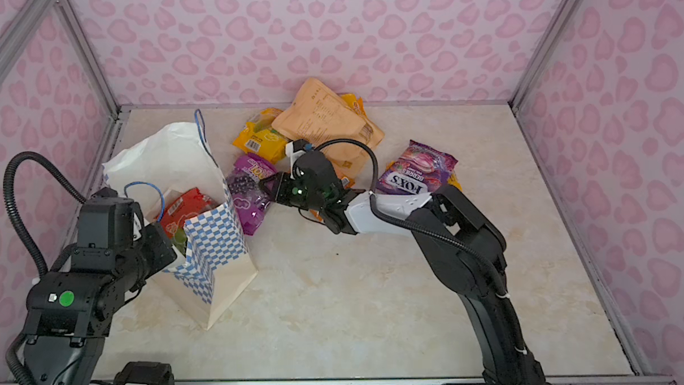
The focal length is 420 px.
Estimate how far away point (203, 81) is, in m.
1.194
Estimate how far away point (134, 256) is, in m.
0.564
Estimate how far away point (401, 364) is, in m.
0.805
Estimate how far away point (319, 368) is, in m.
0.797
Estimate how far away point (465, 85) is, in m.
1.226
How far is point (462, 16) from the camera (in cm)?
105.5
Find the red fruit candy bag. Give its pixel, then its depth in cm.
(177, 211), 92.9 cm
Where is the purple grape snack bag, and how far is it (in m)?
(252, 204), 0.923 m
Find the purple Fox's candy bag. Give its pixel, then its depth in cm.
(418, 168), 98.6 cm
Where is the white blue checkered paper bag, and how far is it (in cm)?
(216, 263), 81.2 cm
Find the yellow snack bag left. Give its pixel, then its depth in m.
(258, 137), 1.087 m
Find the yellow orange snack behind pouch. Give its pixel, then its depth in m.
(349, 97), 1.178 m
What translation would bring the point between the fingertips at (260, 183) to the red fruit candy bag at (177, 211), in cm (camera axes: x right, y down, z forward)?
-18.0, 5.6, -5.0
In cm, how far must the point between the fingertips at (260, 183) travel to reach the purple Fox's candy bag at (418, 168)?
37.0
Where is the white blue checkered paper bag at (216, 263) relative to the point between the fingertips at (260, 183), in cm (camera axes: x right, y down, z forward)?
-7.3, 13.8, -16.6
